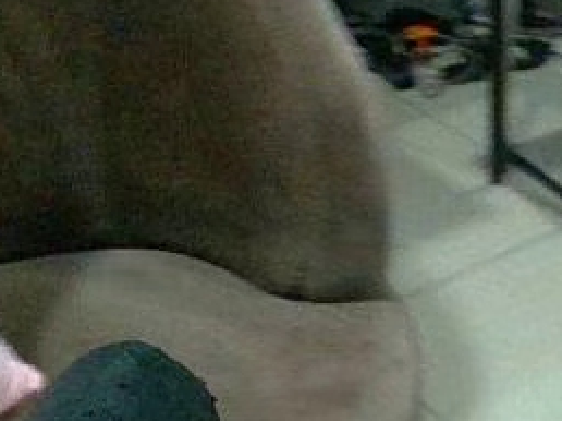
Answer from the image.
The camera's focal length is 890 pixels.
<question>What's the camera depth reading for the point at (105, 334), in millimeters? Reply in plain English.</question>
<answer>Depth: 829 millimeters.</answer>
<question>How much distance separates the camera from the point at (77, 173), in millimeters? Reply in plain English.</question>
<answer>It's roughly 944 millimeters from the lens.</answer>
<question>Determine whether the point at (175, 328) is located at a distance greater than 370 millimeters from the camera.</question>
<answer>Yes</answer>
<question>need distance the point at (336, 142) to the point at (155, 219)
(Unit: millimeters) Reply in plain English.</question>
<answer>Approximately 215 millimeters.</answer>
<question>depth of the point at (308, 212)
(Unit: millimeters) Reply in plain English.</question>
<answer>I'd estimate 793 millimeters.</answer>
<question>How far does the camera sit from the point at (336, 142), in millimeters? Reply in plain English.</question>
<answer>The point at (336, 142) sits about 788 millimeters away.</answer>
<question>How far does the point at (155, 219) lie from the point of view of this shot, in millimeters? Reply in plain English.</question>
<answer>904 millimeters or so.</answer>
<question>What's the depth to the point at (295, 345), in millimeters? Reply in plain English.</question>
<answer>Roughly 789 millimeters.</answer>
